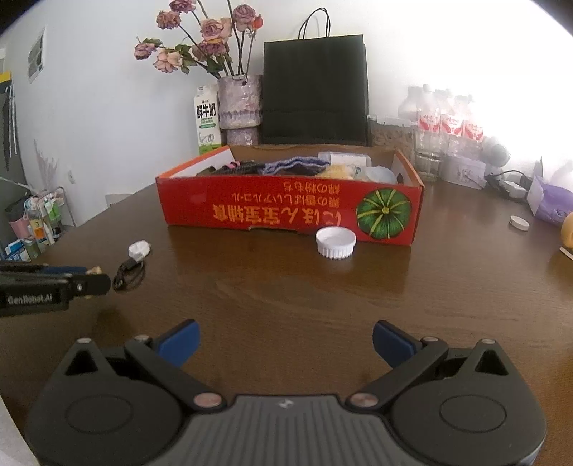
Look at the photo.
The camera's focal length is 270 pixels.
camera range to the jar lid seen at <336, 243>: 26.0 cm
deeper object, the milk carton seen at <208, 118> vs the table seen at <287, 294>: the milk carton
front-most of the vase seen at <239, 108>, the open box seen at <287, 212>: the open box
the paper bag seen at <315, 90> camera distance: 52.5 cm
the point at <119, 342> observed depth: 17.6 cm
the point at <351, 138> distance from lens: 55.3 cm
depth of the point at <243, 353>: 17.3 cm
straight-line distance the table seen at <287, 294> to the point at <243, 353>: 6.8 cm
